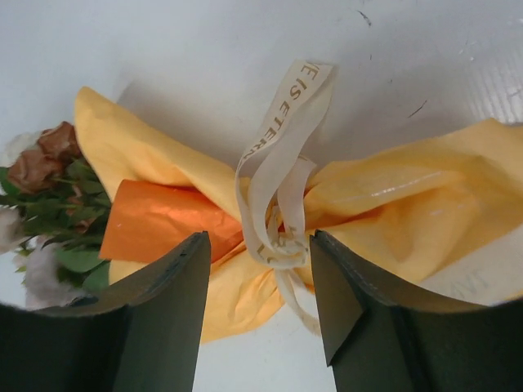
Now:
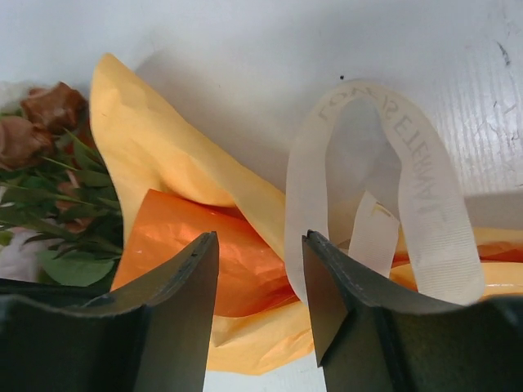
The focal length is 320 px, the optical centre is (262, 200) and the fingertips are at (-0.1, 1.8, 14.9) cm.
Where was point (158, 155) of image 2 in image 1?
[127, 152]
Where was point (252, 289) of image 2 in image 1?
[214, 247]
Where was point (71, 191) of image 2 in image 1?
[76, 200]
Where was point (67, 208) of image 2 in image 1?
[73, 213]
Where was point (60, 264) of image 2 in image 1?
[71, 256]
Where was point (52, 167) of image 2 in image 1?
[62, 185]
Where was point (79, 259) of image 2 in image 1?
[85, 251]
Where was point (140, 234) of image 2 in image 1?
[119, 212]
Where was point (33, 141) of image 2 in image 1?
[46, 166]
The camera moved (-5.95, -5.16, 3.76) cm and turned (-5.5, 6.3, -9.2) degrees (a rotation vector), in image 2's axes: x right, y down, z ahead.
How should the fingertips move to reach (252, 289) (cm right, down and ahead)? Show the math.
Match in image 1: (214, 247)
Lens distortion: small
Without the rotation = (214, 247) rotated by (5.5, -6.3, 9.2) degrees = (173, 206)
Parallax in y = 206 - 289 = -83 px
Pixels from centre = 206 - 200 = 6 px
Depth = (focal length × move down - pixels from centre × move ahead) / parallax = (320 × (-5.16) - 6 × 3.76) / (-83) = (-1651.2 - 22.56) / (-83) = -1673.76 / (-83) = 20.2 cm
Right of the camera = (x - centre x) × depth / focal length = (252 - 262) × 20.2 / 320 = -0.6 cm
Down from the camera = (y - centre y) × depth / focal length = (289 - 200) × 20.2 / 320 = 5.6 cm
From the fingertips = (right, down, depth) - fingertips = (-0.6, 5.6, 20.2) - (-0.1, 1.8, 14.9) = (-0.5, 3.8, 5.3) cm
Between the fingers? no
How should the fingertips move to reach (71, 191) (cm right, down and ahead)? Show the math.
Match in image 1: (76, 200)
Lens distortion: small
Without the rotation = (76, 200) rotated by (5.5, -6.3, 9.2) degrees = (29, 133)
Parallax in y = 133 - 191 = -58 px
Pixels from centre = 133 - 200 = -67 px
Depth = (focal length × move down - pixels from centre × move ahead) / parallax = (320 × (-5.16) - (-67) × 3.76) / (-58) = (-1651.2 - (-251.92)) / (-58) = -1399.28 / (-58) = 24.1 cm
Right of the camera ≈ -14.6 cm
Down from the camera ≈ -0.7 cm
From the fingertips = (right, down, depth) - fingertips = (-14.6, -0.7, 24.1) - (-0.1, 1.8, 14.9) = (-14.5, -2.5, 9.2) cm
Between the fingers? no
